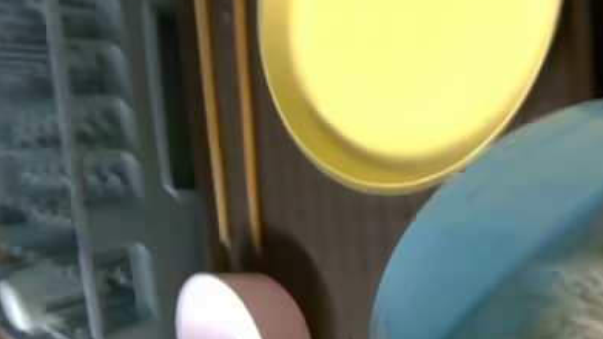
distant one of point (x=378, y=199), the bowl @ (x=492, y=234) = point (x=378, y=199)
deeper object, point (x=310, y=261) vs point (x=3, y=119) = point (x=3, y=119)
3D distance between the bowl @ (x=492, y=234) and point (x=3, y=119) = 29.3 inches
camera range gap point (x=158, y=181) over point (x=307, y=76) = 3.7 inches
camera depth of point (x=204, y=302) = 14.9 inches
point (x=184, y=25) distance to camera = 16.1 inches
